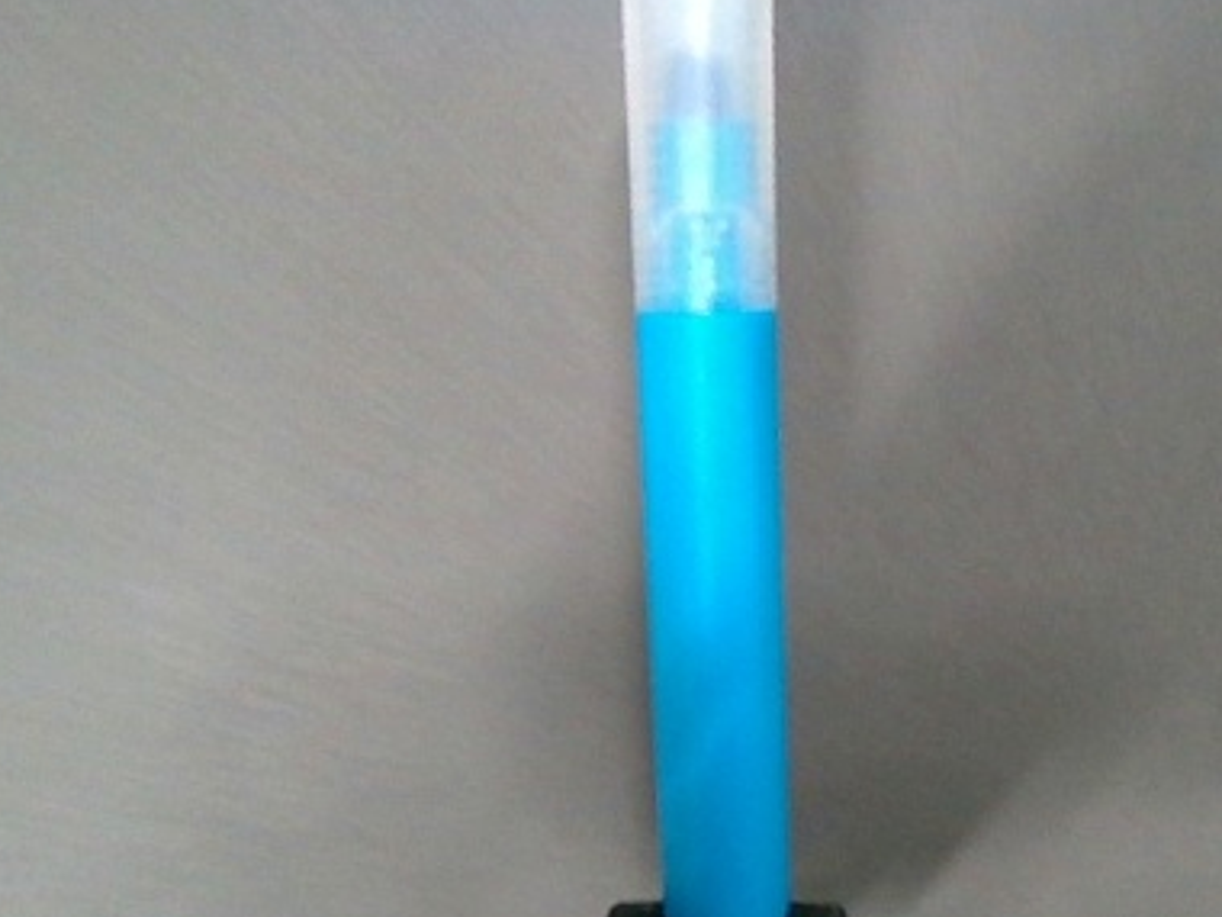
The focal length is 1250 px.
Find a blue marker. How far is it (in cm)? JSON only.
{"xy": [696, 4], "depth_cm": 12.5}
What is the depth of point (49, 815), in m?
0.167
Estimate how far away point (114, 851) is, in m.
0.169
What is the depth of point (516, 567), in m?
0.165
